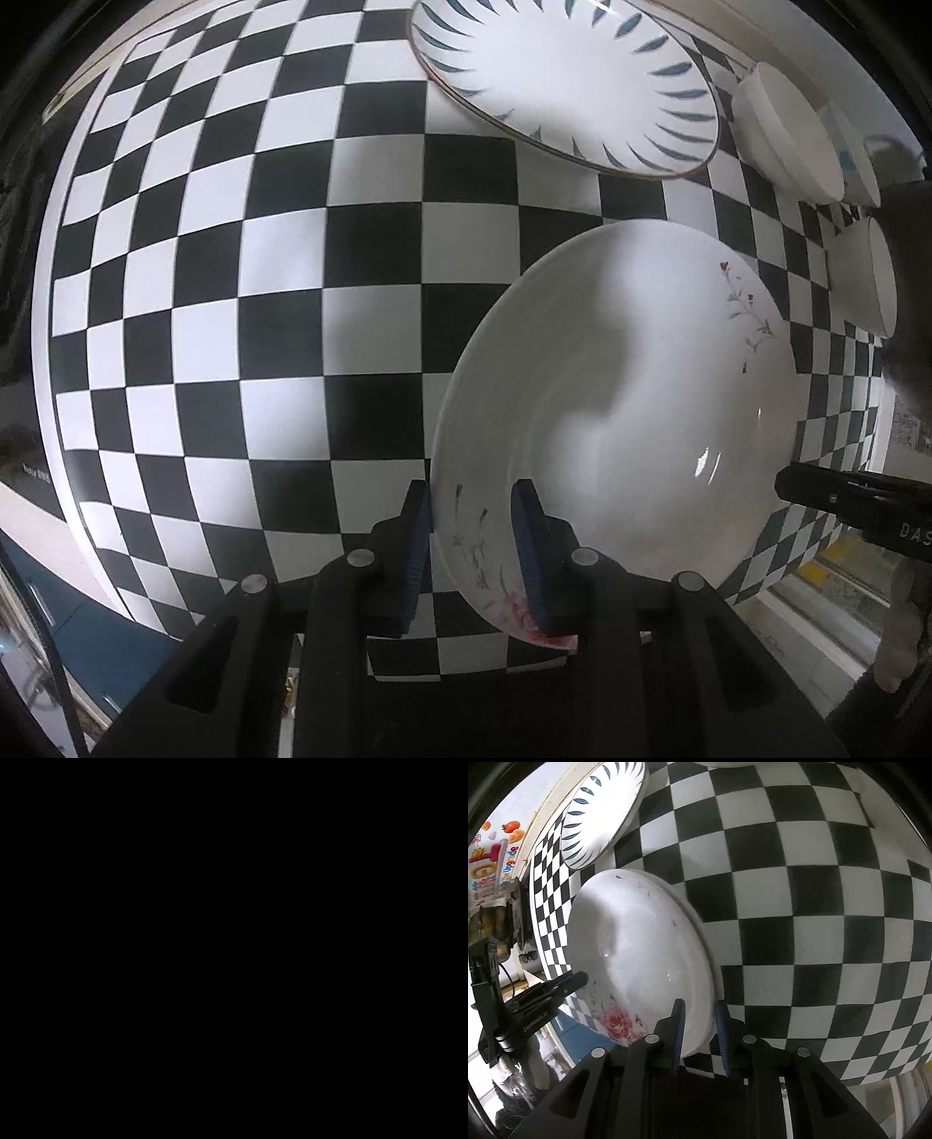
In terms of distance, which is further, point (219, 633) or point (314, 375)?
point (314, 375)

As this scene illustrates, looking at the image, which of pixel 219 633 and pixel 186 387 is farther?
pixel 186 387

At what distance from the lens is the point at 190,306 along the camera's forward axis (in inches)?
5.26

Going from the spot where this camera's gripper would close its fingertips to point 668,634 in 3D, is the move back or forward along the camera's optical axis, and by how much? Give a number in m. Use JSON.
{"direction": "back", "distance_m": 0.076}

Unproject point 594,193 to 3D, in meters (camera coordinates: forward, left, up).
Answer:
(0.154, -0.060, 0.103)

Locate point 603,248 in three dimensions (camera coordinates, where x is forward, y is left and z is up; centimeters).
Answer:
(11.5, -4.6, 5.3)

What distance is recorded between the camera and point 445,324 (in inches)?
6.07

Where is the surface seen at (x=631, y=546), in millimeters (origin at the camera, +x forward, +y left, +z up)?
(160, -81, -80)

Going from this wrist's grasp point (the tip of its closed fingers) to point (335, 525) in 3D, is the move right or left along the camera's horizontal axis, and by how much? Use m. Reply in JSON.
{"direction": "left", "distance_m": 0.071}

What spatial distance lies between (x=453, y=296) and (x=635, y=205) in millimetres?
113

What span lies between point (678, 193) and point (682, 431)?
13.8 cm

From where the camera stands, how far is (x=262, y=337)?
14.2 centimetres

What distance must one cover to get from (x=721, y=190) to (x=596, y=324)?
0.516 ft

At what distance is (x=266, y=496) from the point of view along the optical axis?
5.99 inches

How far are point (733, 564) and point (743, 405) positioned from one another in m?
0.090

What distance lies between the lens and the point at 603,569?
6.5 cm

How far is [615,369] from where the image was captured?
0.495 feet

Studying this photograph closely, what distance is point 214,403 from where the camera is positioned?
0.142 meters

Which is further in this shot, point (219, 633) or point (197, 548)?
point (197, 548)

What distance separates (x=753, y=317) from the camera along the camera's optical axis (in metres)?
0.133

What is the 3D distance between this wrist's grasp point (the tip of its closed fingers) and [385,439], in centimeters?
5.1

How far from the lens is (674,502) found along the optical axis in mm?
163

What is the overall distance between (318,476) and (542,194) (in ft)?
0.573

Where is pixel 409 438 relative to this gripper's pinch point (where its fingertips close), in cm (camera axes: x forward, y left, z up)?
(2.8, 3.0, 1.4)

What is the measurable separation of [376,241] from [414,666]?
245 mm
